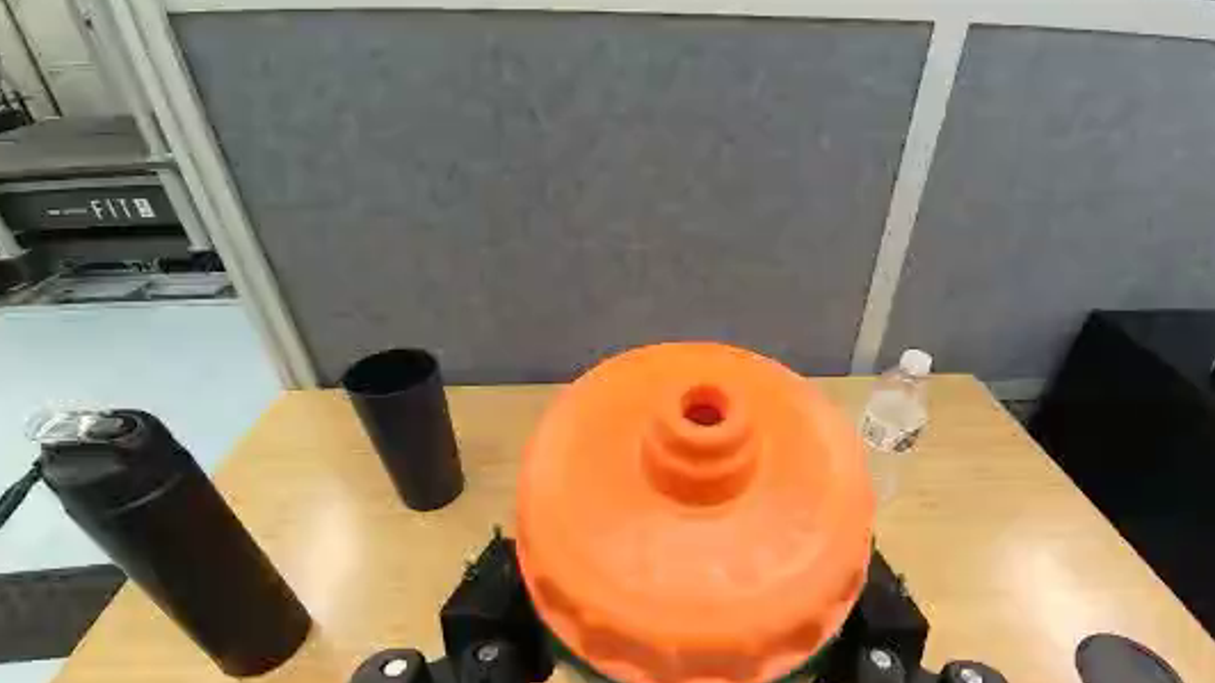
For the black cup near (405, 439), the width is 77 mm.
In the real world, the longest dimension of the black cup near (405, 439) is about 175 mm.
